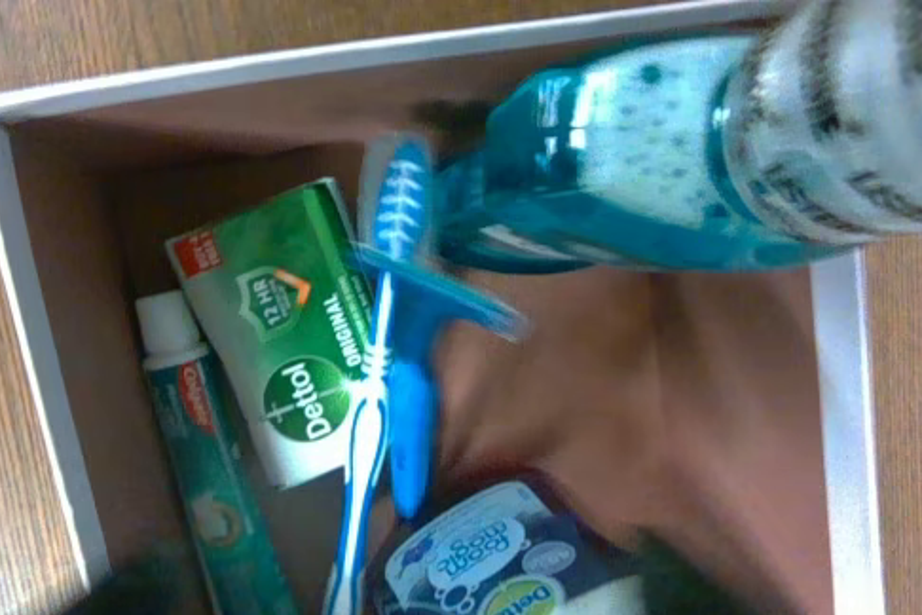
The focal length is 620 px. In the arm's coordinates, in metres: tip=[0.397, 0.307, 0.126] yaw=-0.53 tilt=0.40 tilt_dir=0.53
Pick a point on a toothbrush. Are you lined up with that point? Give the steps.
Toothbrush: at (397, 169)
Going straight down, the gripper lands at: (325, 422)
Error right in the image ≈ 0.019 m
Error up in the image ≈ 0.075 m
Image right, in the arm's axes = (cos(yaw), sin(yaw)) = (cos(-0.53), sin(-0.53)) = (0.863, -0.506)
Image up, in the arm's axes = (-sin(yaw), cos(yaw)) = (0.506, 0.863)
Move = error right * image right + error up * image up = 0.019 * (0.863, -0.506) + 0.075 * (0.506, 0.863) = (0.054, 0.055) m
Target = tip + move = (0.397, 0.307) + (0.054, 0.055) = (0.451, 0.362) m
Length of the move = sqrt(0.054^2 + 0.055^2) = 0.077 m
Lined up (within 0.02 m)? 0.077 >= 0.02, so no
